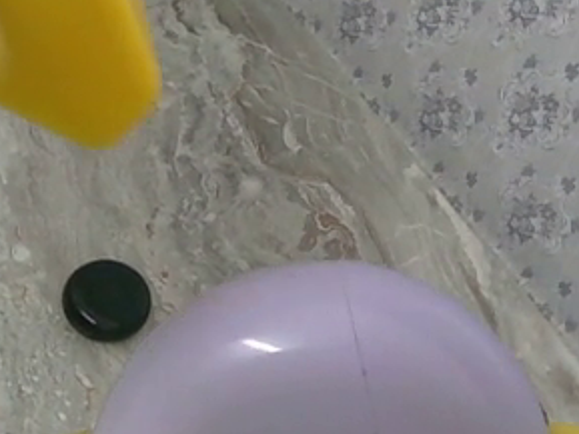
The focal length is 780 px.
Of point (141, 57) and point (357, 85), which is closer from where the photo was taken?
point (141, 57)

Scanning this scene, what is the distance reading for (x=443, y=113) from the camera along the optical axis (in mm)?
655

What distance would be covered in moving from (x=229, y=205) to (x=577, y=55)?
0.274 m

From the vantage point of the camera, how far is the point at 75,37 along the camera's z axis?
0.115 meters

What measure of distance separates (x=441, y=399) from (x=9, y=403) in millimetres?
371

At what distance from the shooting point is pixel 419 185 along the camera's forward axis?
648 millimetres

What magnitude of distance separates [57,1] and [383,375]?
7.3 cm

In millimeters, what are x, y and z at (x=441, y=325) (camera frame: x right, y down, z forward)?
(15, 10, 76)

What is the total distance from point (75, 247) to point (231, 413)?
41.7 centimetres

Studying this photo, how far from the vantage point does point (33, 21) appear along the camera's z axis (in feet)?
0.366

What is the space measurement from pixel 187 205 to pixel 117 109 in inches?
16.13

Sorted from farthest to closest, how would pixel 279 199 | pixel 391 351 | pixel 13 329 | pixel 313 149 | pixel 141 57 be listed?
1. pixel 313 149
2. pixel 279 199
3. pixel 13 329
4. pixel 141 57
5. pixel 391 351

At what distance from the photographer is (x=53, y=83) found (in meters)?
0.117

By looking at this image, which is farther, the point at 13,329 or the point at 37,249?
the point at 37,249

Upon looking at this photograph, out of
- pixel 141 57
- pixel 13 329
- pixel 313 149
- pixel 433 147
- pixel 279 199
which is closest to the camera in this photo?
pixel 141 57

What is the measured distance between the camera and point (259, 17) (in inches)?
27.20

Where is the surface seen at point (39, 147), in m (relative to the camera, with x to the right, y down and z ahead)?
(-0.160, -0.045, 0.502)

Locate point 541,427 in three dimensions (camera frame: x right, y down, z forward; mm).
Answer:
(25, 21, 79)

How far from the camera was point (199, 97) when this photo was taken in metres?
0.594

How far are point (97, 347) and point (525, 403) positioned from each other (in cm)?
38.8

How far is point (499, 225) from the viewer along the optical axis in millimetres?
646

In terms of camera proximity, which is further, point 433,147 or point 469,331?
point 433,147

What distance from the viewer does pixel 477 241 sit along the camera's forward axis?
63.6 centimetres
